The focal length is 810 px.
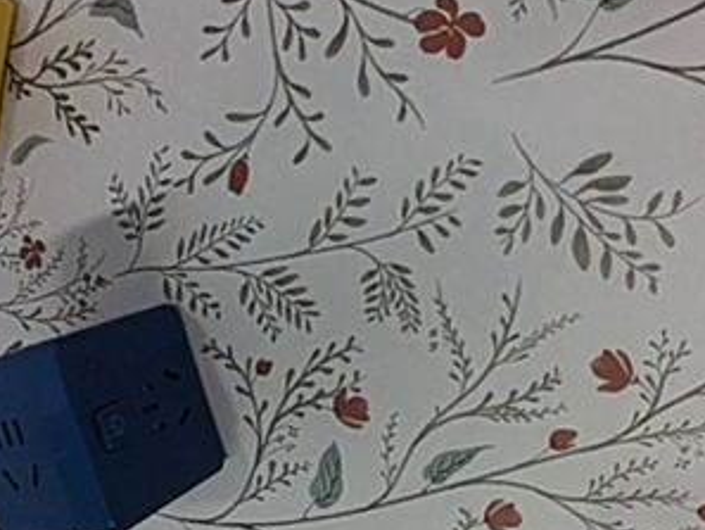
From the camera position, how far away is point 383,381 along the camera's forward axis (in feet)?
0.789

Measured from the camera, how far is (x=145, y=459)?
0.777ft

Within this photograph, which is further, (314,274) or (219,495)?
(219,495)

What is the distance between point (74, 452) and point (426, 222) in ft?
0.393

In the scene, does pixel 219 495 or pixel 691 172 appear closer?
pixel 691 172

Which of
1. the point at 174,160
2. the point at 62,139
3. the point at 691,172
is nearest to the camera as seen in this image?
the point at 691,172

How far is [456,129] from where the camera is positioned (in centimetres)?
22.0

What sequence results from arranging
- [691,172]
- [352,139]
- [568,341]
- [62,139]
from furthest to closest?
[62,139]
[352,139]
[568,341]
[691,172]

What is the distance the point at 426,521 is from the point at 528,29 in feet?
0.486

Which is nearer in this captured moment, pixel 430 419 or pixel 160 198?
pixel 430 419

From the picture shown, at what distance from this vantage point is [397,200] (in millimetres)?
231

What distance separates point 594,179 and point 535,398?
2.49 inches

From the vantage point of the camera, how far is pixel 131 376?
0.241 m

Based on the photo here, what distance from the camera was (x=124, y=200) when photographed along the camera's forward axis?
0.275 metres

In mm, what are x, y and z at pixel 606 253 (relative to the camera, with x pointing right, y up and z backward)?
(67, 4, -207)

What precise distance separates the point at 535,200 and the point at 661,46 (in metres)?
0.053

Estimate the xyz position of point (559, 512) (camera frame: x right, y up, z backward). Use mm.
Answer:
(59, -72, -222)

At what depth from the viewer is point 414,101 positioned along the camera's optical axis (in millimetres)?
225

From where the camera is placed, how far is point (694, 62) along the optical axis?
190 mm

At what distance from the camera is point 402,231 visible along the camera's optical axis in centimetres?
23.1

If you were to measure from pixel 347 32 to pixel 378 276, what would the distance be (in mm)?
72

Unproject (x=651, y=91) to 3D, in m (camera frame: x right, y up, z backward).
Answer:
(0.075, 0.046, -0.196)

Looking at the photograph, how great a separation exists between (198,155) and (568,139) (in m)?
0.118
